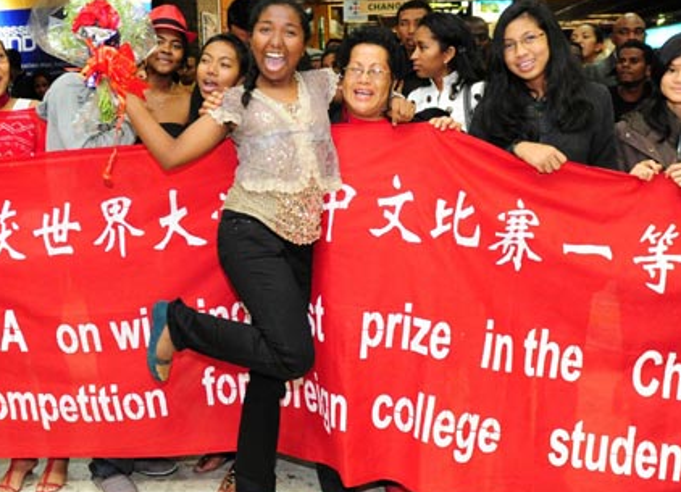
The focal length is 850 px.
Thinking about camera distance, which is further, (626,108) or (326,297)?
(626,108)

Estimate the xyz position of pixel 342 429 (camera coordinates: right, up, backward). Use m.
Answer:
(0.01, -0.63, -2.88)

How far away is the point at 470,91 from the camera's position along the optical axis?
339 centimetres

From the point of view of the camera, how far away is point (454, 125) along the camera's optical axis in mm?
2863

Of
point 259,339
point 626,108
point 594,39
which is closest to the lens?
point 259,339

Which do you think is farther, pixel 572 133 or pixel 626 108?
pixel 626 108

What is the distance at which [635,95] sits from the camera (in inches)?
203

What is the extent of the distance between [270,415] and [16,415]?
1.02m

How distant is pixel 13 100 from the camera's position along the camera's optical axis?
3.29 meters

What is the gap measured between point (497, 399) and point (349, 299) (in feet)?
1.93

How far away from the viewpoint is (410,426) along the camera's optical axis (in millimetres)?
2858

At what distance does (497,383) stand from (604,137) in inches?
34.9

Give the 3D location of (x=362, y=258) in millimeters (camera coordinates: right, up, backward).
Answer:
(73, -44, -2887)

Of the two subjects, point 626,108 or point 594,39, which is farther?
point 594,39

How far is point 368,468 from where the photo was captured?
2900mm

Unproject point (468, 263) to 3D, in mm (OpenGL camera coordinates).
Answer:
(420, -59, -2809)

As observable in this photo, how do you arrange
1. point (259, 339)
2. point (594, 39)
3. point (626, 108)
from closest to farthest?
1. point (259, 339)
2. point (626, 108)
3. point (594, 39)

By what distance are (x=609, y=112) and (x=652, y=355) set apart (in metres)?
0.82

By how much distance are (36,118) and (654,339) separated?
2359mm

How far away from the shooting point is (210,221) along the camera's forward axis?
3023mm

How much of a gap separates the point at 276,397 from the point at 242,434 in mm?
168

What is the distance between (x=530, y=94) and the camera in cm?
294

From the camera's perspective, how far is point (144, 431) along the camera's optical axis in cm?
308
